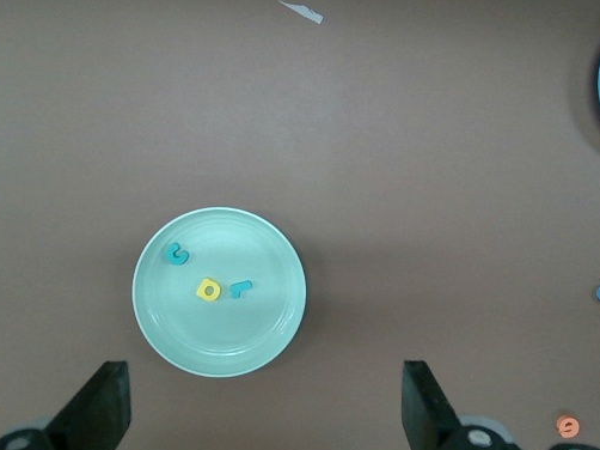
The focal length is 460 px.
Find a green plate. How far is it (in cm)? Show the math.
Position in the image: (230, 334)
Endpoints: (133, 292), (305, 292)
Size in pixels = 305 - 133 = 172 px
Actual size ≈ 19.8 cm
Depth = focal length × actual size / size in pixels = 460 × 19.8 / 172 = 53.0 cm
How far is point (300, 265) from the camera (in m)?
0.532
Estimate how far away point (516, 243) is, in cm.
57.1
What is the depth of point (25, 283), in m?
0.547
